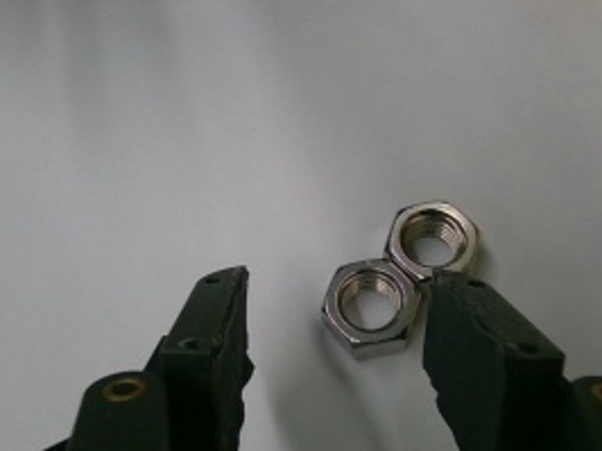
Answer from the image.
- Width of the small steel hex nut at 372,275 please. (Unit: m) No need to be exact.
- approximately 0.02 metres
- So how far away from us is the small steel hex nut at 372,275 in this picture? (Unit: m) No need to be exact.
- approximately 0.12 metres
